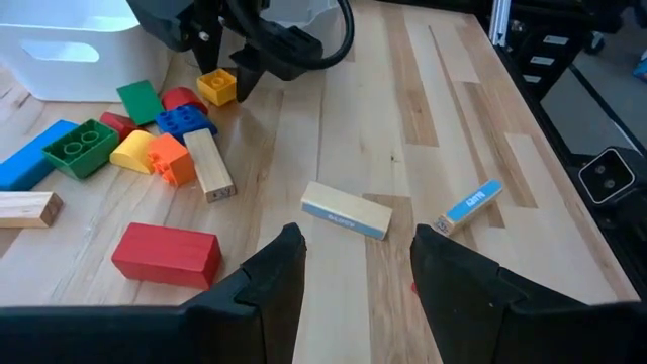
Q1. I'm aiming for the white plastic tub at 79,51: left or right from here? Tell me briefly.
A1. I'm going with left.

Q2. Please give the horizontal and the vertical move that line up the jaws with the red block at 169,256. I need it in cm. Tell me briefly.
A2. Slide 11.5 cm left and 6.2 cm down.

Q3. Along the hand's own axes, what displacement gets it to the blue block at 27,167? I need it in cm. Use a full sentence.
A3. Move the gripper 25.1 cm left, 2.0 cm down and 15.2 cm forward.

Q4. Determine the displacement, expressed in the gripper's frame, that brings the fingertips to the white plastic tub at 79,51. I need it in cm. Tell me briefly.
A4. Move 24.2 cm left, 7.0 cm up and 22.9 cm forward.

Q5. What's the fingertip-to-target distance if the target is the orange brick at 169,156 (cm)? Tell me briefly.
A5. Around 21.5 cm to the orange brick at 169,156.

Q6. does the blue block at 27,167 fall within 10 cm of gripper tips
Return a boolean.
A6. false

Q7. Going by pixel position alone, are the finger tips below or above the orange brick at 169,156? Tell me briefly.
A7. The finger tips appear below the orange brick at 169,156 in the photo.

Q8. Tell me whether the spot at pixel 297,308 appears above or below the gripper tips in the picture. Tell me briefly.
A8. The spot at pixel 297,308 appears below the gripper tips in the picture.

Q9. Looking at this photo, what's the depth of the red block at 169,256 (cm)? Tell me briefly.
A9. Roughly 21.5 cm from the viewpoint.

